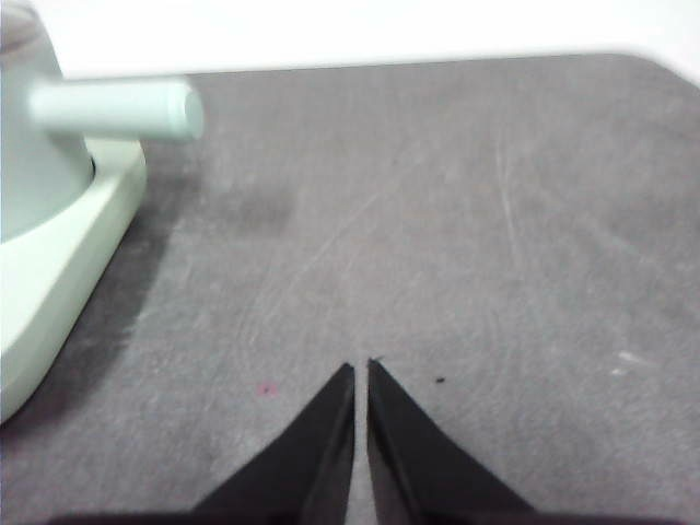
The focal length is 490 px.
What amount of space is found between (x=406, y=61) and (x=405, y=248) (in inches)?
17.32

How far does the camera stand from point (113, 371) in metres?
0.267

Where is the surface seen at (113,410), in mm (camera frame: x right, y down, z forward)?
(-123, 75, 247)

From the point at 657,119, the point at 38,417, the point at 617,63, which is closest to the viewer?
the point at 38,417

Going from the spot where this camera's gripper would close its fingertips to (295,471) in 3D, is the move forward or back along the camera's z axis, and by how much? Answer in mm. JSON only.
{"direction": "back", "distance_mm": 48}

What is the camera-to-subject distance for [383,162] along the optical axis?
0.459 metres

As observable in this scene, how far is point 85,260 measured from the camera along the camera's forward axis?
0.272 meters

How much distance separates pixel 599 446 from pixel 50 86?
33.2 cm

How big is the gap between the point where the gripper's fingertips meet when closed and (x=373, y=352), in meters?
0.154

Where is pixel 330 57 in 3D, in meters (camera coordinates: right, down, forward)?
(-0.039, -0.281, 0.683)

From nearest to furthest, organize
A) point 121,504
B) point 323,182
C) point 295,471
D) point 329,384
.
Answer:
point 295,471 → point 329,384 → point 121,504 → point 323,182

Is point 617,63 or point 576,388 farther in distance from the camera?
point 617,63

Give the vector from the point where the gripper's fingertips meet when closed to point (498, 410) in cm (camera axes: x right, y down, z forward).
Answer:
(6.8, 4.4, 12.1)

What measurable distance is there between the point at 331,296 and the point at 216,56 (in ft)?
1.652

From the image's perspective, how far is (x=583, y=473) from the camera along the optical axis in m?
0.219

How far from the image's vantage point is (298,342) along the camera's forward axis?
282mm

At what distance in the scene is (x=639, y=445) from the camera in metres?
0.229

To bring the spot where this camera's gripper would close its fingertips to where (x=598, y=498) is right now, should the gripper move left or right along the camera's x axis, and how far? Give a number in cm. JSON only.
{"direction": "right", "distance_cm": 10.1}

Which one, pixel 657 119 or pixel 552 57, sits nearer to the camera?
pixel 657 119

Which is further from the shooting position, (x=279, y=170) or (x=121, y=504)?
(x=279, y=170)

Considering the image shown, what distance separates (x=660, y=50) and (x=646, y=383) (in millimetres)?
629

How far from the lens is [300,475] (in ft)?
0.245

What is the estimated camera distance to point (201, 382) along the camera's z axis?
26.1 centimetres

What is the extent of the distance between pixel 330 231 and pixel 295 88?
32.3cm

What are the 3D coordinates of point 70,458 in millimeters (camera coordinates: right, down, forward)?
(-132, 91, 227)

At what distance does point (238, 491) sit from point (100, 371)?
0.232 m

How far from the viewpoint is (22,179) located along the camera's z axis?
26.4 cm
